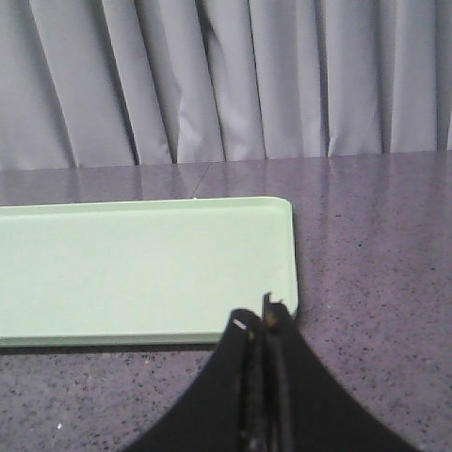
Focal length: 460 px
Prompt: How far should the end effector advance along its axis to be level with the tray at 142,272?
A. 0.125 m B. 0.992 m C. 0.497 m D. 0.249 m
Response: D. 0.249 m

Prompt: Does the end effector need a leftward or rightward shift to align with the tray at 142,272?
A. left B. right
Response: A. left

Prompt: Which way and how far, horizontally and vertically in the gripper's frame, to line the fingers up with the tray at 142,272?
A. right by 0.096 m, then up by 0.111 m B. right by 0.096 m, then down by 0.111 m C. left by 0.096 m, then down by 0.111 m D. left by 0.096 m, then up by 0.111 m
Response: C. left by 0.096 m, then down by 0.111 m

